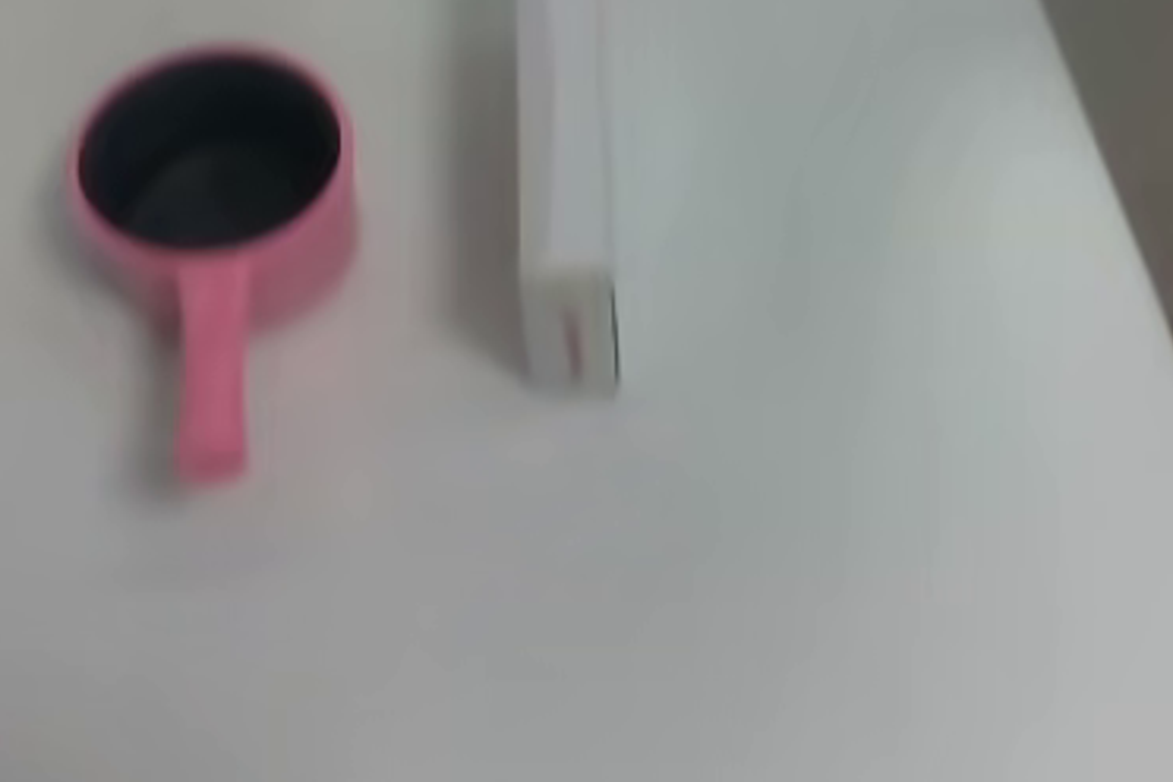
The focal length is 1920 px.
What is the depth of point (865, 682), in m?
0.572
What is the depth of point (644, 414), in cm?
62.1
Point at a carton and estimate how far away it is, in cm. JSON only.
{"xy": [559, 152], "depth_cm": 58.5}
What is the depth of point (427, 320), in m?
0.637
